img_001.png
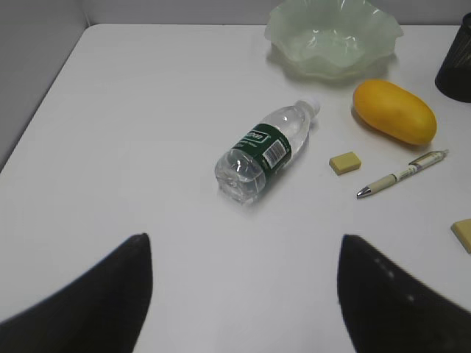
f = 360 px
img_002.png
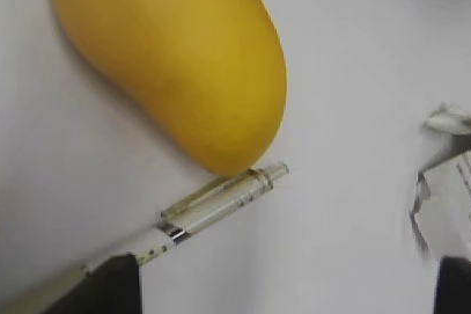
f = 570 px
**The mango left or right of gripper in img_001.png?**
Right

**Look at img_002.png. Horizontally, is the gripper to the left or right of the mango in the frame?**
Right

